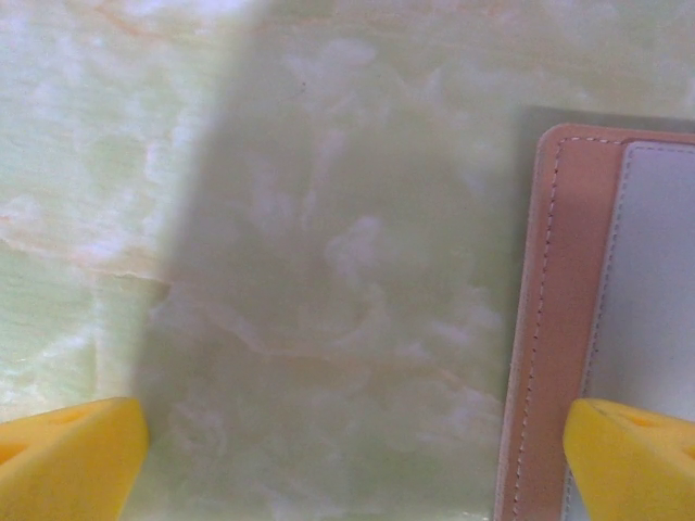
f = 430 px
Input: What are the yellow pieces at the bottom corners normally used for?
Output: Gripping and picking up objects
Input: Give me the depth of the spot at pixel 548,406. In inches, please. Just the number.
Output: 3.7
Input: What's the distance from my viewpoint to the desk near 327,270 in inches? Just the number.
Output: 3.7
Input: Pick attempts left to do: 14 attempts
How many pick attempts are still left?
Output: There are 14 pick attempts left.
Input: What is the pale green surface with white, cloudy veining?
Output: A marble-patterned tabletop or covering
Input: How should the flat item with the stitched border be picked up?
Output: Grip it gently by an edge
